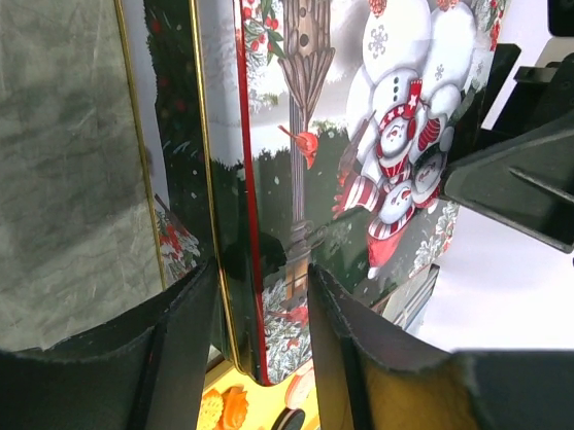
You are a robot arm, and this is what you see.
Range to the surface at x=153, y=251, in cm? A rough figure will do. 18 centimetres
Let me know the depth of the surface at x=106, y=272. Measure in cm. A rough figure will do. 17 centimetres
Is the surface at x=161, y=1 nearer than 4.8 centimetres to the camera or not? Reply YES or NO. NO
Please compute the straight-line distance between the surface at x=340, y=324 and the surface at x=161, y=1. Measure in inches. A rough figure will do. 4 inches
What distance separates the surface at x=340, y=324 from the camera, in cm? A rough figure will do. 9 centimetres
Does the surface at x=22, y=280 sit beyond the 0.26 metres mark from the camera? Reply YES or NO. NO
